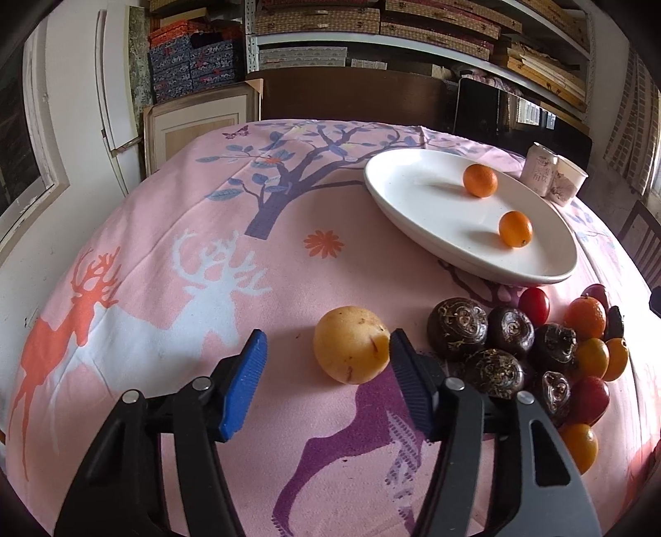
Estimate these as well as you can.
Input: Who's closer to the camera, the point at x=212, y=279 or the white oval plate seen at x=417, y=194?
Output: the point at x=212, y=279
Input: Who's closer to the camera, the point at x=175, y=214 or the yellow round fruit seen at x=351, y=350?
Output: the yellow round fruit seen at x=351, y=350
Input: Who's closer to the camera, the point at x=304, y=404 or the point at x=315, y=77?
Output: the point at x=304, y=404
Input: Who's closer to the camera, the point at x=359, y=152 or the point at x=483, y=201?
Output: the point at x=483, y=201
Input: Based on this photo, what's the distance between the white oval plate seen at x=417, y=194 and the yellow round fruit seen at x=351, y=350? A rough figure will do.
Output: about 22 cm
